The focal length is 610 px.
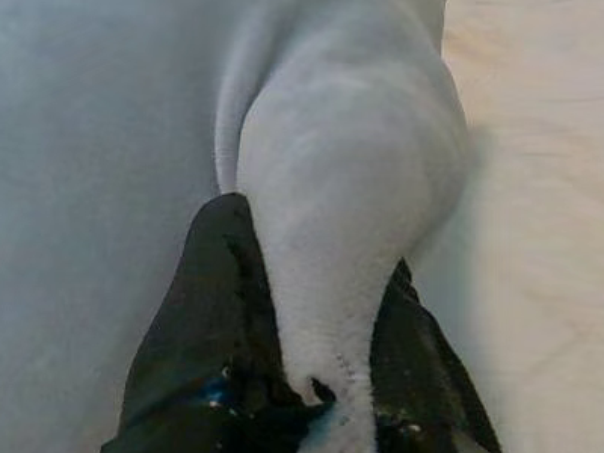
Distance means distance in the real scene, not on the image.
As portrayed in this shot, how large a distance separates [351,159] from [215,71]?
0.156 ft

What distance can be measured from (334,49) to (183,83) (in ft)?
0.10

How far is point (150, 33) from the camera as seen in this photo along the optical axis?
11.2 centimetres

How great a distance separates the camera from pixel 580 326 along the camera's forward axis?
0.958ft

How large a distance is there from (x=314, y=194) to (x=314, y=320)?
0.65 inches

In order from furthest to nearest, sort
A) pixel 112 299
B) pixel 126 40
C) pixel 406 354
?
pixel 126 40 > pixel 112 299 > pixel 406 354

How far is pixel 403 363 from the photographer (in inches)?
2.52

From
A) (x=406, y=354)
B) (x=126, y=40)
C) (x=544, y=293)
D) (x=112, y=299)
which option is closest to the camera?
(x=406, y=354)

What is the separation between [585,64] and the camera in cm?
44.6

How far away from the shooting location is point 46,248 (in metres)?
0.09

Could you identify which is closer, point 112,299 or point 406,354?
point 406,354

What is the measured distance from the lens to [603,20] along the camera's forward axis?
48.5 centimetres

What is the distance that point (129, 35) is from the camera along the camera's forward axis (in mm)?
109

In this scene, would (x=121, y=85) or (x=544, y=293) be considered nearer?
(x=121, y=85)

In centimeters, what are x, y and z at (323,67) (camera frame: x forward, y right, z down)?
(11.0, 0.4, -2.9)

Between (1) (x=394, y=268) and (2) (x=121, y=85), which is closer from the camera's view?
(1) (x=394, y=268)

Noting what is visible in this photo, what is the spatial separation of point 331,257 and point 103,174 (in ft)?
0.15

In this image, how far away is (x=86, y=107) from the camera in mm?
99

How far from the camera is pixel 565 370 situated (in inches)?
10.93

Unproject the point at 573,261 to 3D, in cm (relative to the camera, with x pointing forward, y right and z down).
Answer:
(32.0, 13.3, 1.7)

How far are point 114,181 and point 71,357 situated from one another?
0.03 metres

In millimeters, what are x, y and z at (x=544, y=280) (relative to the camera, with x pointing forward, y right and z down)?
(314, 117, 25)

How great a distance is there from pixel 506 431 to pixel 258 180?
0.22m
